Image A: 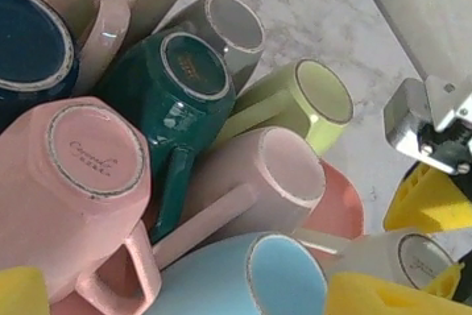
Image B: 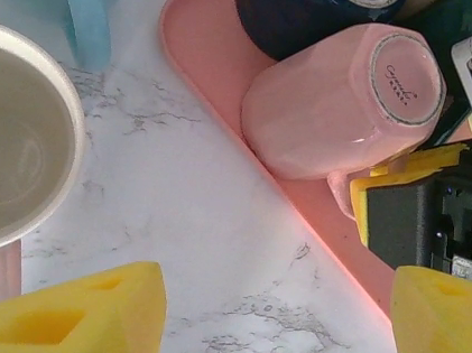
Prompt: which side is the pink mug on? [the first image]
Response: left

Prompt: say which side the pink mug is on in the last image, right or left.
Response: right

